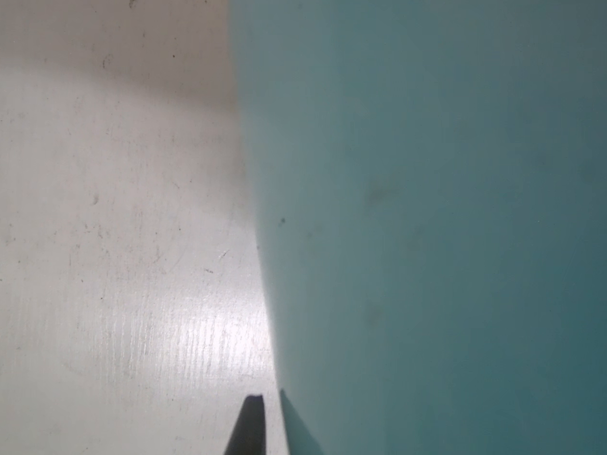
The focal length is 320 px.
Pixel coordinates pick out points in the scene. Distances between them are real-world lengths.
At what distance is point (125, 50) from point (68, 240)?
109 mm

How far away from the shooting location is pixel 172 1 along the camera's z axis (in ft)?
0.575

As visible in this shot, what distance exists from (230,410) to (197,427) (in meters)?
0.027

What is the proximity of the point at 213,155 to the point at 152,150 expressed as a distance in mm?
36

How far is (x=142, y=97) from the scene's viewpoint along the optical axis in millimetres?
181

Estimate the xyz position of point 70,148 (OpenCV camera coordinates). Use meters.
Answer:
(-0.133, -0.042, 0.175)

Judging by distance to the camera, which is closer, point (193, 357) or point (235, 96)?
point (235, 96)

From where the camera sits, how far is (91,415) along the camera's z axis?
21.0 centimetres

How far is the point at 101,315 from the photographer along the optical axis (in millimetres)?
199

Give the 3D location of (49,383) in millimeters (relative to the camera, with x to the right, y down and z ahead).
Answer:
(-166, 95, 198)

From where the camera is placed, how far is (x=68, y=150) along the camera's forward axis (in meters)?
0.175

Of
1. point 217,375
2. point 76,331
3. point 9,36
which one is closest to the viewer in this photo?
point 9,36

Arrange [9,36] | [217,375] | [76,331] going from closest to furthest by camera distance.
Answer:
[9,36] → [76,331] → [217,375]

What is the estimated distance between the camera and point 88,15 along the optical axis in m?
0.165

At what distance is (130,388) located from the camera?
0.704 feet

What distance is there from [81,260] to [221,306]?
92 mm

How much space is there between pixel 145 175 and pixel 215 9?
0.099m

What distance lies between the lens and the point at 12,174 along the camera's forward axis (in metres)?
0.169

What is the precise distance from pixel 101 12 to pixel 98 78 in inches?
1.25

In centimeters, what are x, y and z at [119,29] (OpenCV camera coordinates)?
(-10.1, -10.2, 17.0)

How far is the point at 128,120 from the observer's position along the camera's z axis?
0.181 m

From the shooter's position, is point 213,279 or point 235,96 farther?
point 213,279
